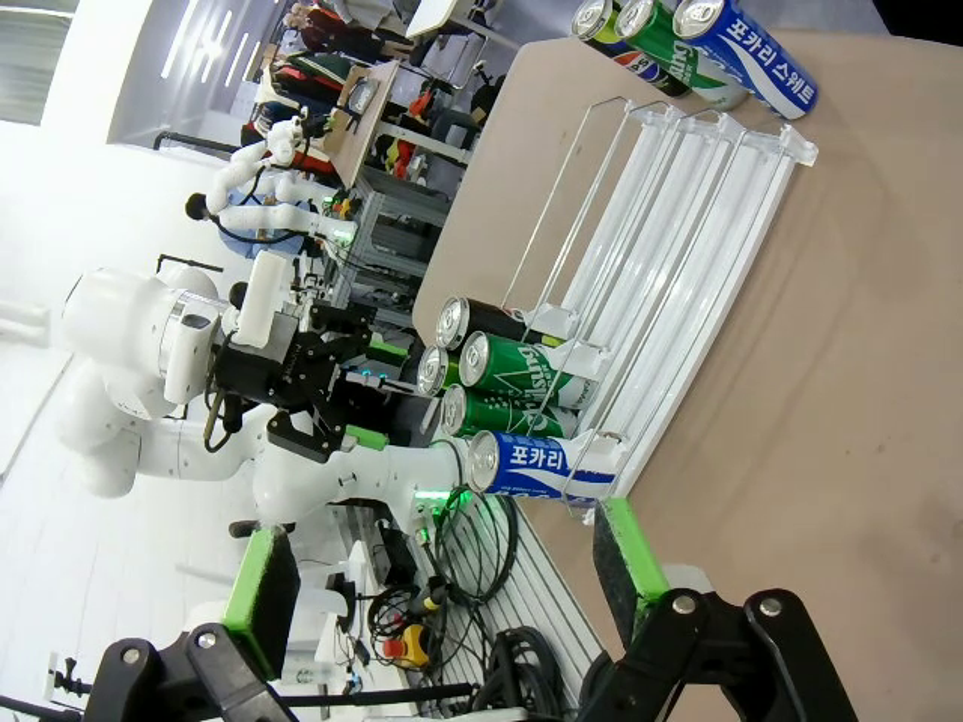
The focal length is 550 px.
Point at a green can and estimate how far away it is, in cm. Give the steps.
Pixel: (513, 369)
Endpoints: (522, 399), (535, 345)
Span in the image = √((535 - 522)² + (399 - 345)²) = 56 px
Real span ≈ 5.2 cm
Depth = focal length · real span / span in the image = 550 · 5.2 / 56 = 51.1 cm
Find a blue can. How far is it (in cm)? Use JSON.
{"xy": [738, 44], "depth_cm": 31.8}
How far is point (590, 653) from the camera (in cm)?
66.2
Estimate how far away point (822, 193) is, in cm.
35.3
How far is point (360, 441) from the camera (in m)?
0.47
